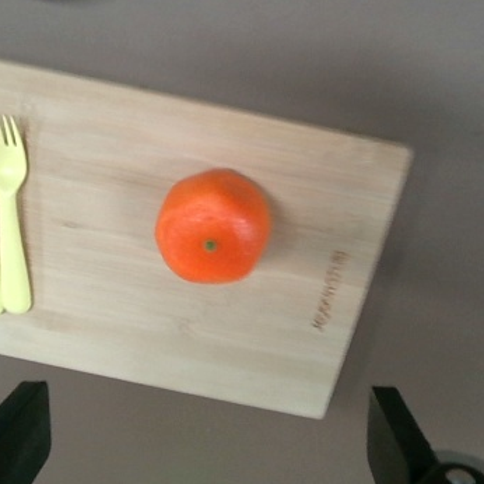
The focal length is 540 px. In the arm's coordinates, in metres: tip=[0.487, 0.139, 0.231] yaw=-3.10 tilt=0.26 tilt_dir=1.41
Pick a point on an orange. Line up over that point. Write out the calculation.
Orange: at (213, 228)
Where the gripper would land: (241, 212)
Error right in the image ≈ -0.016 m
Error up in the image ≈ -0.009 m
Image right, in the arm's axes = (cos(yaw), sin(yaw)) = (cos(-3.10), sin(-3.10)) = (-0.999, -0.042)
Image up, in the arm's axes = (-sin(yaw), cos(yaw)) = (0.042, -0.999)
Move = error right × image right + error up × image up = -0.016 × (-0.999, -0.042) + (-0.009) × (0.042, -0.999) = (0.016, 0.010) m
Goal = tip + move = (0.487, 0.139) + (0.016, 0.010) = (0.503, 0.149) m
Length of the move = √(0.016² + 0.010²) = 0.019 m
Lined up before moving (within 0.02 m)? 0.019 < 0.02, so yes
